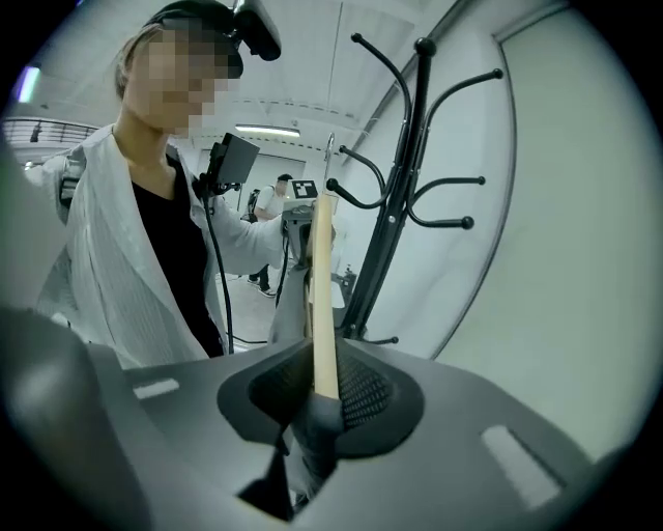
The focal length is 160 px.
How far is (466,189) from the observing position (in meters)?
0.425

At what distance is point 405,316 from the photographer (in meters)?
0.711

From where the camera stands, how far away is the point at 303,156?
353.7 centimetres

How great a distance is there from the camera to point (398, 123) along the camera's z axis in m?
1.042

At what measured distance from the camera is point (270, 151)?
11.261 feet

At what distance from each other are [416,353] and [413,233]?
57.8 centimetres

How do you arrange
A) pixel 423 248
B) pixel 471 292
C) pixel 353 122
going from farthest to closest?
pixel 353 122 → pixel 423 248 → pixel 471 292

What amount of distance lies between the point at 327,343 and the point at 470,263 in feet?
1.999

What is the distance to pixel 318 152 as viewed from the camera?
352.6cm

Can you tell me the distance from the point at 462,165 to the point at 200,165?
18.230ft

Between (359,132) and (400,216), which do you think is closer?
(400,216)

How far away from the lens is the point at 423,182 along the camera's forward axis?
69.8 centimetres

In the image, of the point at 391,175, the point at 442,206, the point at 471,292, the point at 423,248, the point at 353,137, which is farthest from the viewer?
the point at 353,137

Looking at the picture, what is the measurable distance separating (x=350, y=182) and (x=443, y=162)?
7.721 ft

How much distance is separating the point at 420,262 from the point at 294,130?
274.8cm

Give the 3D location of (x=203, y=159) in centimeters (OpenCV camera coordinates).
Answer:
(-355.0, -291.4, 315.2)

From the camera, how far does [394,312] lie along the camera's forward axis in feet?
2.640

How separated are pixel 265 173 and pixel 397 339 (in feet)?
14.948

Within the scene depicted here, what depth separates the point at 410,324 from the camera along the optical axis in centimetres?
66.7

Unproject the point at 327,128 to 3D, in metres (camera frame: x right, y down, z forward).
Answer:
(-0.055, -2.470, 2.328)

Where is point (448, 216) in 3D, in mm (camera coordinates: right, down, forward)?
(462, -187, 519)

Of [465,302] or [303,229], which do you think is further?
[465,302]

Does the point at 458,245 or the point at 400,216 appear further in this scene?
the point at 458,245
